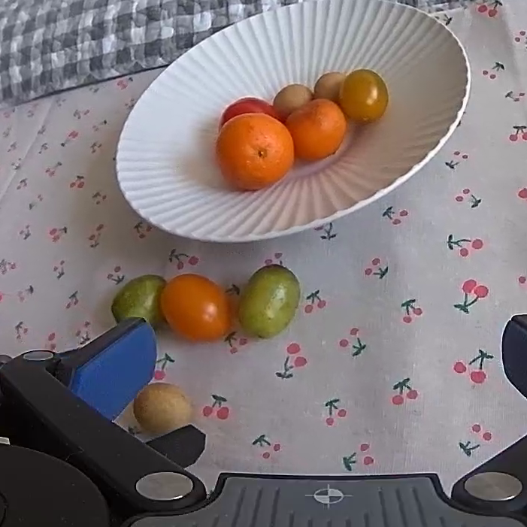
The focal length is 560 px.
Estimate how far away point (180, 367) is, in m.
0.263
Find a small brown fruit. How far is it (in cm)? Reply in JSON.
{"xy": [162, 407], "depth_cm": 22.7}
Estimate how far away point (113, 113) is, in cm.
43.7
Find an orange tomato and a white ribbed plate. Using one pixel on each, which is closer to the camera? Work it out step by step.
Orange tomato: pixel (195, 305), depth ≈ 25.8 cm
White ribbed plate: pixel (405, 43), depth ≈ 34.6 cm
Compare the depths: 25.8 < 34.6
Closer to the camera: orange tomato
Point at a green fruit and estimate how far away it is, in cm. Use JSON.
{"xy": [137, 297], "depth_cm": 26.9}
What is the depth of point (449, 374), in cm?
22.5
